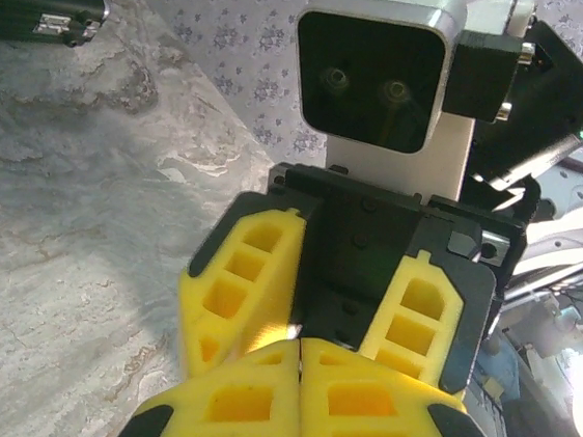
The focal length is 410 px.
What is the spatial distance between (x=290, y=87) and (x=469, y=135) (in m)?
0.623

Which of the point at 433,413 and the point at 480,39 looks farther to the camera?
the point at 480,39

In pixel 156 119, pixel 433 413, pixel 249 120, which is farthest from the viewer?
pixel 249 120

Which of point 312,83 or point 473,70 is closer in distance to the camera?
point 473,70

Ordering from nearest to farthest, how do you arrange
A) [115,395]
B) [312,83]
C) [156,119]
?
[312,83]
[115,395]
[156,119]

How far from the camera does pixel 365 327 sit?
0.524ft

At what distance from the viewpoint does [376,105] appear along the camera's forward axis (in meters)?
0.123

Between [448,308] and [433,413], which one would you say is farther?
[448,308]

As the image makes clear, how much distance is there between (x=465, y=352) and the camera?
10.0 cm

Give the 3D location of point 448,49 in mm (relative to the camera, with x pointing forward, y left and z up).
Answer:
(101, -39, 42)

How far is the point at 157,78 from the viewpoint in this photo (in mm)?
543

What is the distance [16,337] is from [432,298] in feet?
0.901

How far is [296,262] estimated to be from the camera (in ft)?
0.442

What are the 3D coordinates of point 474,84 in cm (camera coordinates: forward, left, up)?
(10.8, -4.9, 3.6)

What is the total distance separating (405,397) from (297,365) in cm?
2.1

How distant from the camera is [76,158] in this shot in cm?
37.6

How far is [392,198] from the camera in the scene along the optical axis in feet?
0.462

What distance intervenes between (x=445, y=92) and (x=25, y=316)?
11.72 inches

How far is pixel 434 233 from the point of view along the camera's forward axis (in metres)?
0.127

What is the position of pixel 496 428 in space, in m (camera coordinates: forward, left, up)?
(0.805, -0.405, -0.414)

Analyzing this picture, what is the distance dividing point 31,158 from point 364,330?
322 mm

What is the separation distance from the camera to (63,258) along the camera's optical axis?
31.8 cm

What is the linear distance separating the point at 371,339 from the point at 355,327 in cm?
6.1
